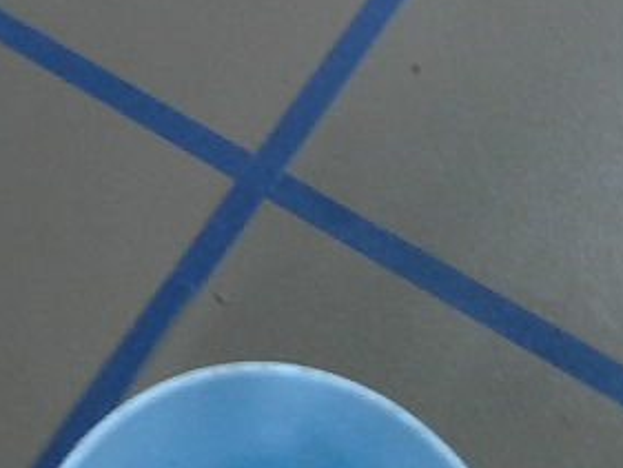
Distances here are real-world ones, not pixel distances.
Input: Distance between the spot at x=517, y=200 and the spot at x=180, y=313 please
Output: ~102 millimetres
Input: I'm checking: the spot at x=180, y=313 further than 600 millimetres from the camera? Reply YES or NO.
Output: NO
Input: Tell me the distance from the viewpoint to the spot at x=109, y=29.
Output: ~320 millimetres
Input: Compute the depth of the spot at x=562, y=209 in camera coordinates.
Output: ~303 millimetres
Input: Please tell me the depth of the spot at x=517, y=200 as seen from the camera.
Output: ~303 millimetres
